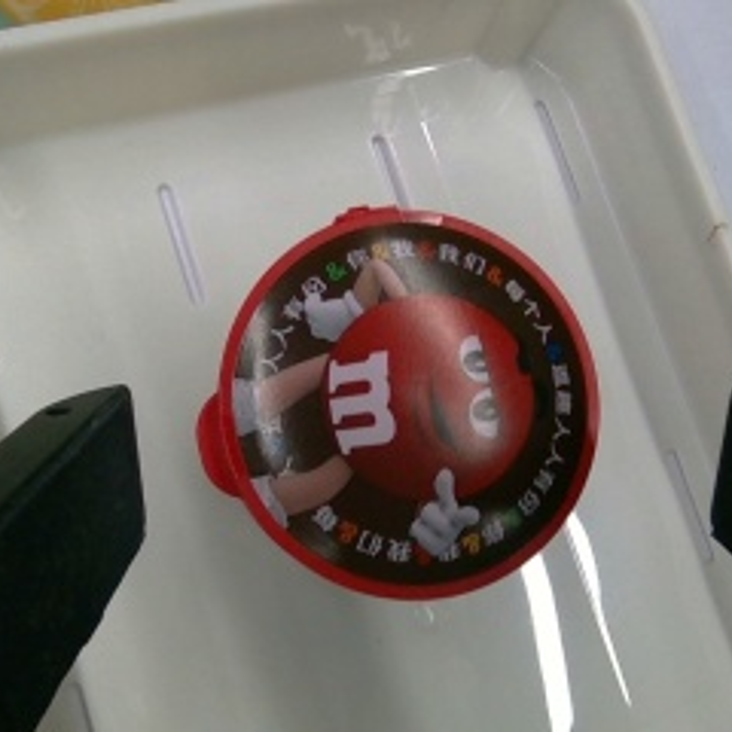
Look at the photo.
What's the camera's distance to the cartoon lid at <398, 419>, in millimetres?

105 mm

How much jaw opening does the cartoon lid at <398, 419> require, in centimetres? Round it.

6 cm

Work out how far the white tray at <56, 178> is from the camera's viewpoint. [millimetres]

177 mm

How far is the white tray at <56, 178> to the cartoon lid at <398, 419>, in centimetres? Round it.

13 cm

